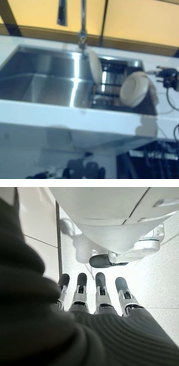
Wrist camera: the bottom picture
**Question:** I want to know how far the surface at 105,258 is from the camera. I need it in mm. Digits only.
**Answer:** 519

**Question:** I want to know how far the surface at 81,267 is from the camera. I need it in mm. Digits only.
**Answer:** 582

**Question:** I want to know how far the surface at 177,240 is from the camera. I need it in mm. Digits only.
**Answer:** 523

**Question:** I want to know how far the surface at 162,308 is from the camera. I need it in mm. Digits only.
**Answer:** 559

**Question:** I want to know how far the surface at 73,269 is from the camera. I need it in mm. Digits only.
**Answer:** 588

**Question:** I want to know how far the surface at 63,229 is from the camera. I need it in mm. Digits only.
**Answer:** 575

